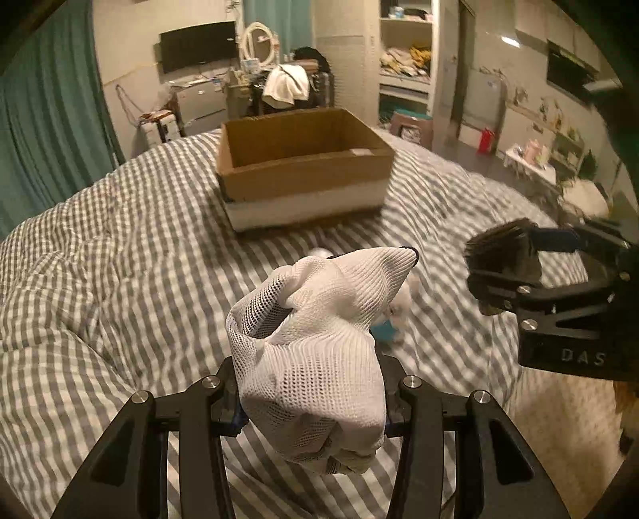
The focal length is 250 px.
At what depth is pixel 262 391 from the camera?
68 millimetres

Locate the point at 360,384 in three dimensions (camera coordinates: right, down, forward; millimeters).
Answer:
(15, 35, 69)

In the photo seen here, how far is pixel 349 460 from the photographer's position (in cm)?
7.4

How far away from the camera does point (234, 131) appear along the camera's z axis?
347 mm

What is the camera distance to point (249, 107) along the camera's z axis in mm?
1404

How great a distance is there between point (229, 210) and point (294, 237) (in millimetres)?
91

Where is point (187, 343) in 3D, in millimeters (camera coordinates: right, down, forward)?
(-122, 71, 213)

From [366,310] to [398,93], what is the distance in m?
2.699

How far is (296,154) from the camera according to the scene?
0.423m

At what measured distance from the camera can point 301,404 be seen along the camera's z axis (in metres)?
0.063

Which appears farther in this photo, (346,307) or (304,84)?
(304,84)

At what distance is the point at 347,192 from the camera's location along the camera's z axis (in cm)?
29.8

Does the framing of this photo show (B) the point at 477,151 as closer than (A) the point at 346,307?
No

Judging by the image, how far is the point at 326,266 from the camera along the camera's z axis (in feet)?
0.320

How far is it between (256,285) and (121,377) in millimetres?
200

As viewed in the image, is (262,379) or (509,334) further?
(509,334)

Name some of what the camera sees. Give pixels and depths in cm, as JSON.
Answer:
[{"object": "white knit glove", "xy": [315, 359], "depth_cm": 7.1}, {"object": "cardboard box", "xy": [303, 172], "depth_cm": 25.7}, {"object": "checked bedspread", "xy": [119, 279], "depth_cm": 27.1}]

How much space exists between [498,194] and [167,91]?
95.01 inches
